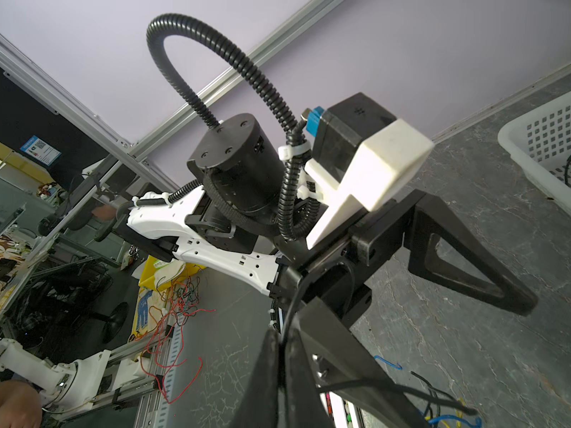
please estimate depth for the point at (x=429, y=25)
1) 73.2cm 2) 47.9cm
2
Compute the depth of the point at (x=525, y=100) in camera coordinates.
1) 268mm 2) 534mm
2
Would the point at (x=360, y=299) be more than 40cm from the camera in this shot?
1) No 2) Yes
1
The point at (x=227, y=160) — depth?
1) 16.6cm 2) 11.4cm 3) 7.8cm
1
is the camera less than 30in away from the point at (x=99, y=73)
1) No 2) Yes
2
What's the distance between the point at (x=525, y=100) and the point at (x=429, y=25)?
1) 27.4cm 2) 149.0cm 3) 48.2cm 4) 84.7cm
1
